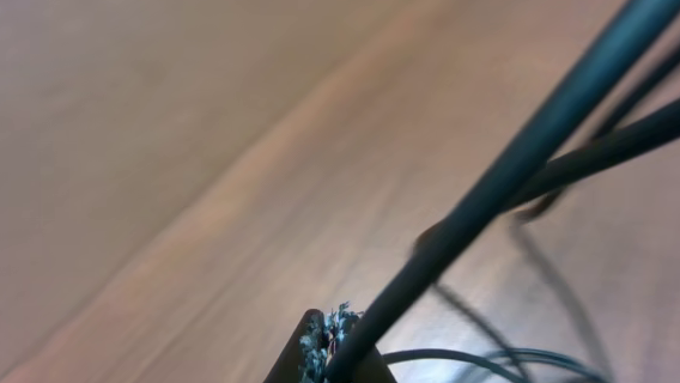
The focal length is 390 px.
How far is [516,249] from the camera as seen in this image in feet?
1.326

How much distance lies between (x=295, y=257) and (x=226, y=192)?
0.583ft

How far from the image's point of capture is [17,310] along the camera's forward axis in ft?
1.564

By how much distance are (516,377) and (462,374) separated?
4.5 centimetres

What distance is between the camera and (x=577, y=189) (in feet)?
1.396

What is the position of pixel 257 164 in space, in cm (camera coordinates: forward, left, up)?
(60.5, 12.7, 4.2)

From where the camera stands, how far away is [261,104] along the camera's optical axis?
62.4 cm

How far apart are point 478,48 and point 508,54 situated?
5.0cm

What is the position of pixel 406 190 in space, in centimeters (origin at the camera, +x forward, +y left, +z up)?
(49.2, -8.4, 0.1)

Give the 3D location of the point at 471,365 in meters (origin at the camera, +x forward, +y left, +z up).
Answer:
(0.351, -0.119, -0.158)

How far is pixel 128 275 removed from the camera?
541mm

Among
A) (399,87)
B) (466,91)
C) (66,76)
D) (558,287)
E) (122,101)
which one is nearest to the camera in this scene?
(558,287)

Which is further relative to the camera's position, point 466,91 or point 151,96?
point 466,91

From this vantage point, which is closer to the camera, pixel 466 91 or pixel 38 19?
pixel 38 19

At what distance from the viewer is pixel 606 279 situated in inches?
14.25

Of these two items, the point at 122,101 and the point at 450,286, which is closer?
the point at 450,286

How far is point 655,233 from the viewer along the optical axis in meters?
0.374

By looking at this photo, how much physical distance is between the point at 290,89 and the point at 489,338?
1.576 ft

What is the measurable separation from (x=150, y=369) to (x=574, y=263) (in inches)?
18.56

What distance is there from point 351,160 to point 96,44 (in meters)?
0.336

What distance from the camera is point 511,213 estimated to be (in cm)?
42.9

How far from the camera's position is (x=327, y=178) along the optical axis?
0.543 metres

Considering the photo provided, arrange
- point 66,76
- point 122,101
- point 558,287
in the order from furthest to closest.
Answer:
point 122,101 → point 66,76 → point 558,287
